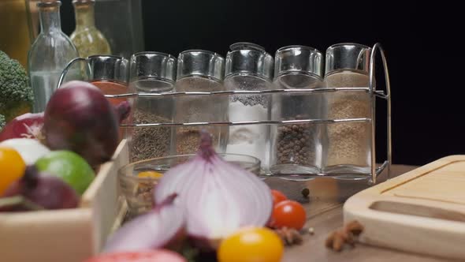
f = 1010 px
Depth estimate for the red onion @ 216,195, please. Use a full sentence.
Relative to the camera, the red onion @ 216,195 sits at a depth of 25.8 in.

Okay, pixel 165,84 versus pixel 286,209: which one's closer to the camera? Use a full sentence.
Comparing pixel 165,84 and pixel 286,209, the smaller distance from the camera belongs to pixel 286,209.

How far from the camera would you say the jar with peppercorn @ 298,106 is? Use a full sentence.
From the viewpoint of this photo, the jar with peppercorn @ 298,106 is 32.3 in away.

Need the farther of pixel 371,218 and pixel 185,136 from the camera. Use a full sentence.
Between pixel 371,218 and pixel 185,136, the one lying at greater depth is pixel 185,136.

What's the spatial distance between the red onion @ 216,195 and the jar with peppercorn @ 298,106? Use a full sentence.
A string stretched from the red onion @ 216,195 to the jar with peppercorn @ 298,106 would measure 7.4 in.

